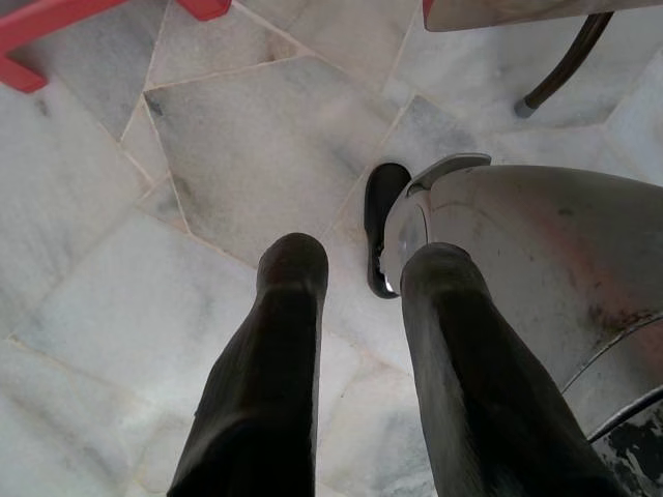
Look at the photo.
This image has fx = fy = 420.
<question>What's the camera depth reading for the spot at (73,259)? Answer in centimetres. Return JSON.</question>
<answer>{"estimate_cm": 64.1}</answer>
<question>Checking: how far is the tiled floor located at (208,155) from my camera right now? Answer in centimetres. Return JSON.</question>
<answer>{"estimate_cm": 60.9}</answer>
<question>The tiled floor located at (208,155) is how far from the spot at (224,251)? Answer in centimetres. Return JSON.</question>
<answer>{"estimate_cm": 14.4}</answer>
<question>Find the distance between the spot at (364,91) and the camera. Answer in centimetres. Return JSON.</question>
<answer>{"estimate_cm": 58.7}</answer>
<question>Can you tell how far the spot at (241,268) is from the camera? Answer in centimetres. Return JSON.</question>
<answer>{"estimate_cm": 65.1}</answer>
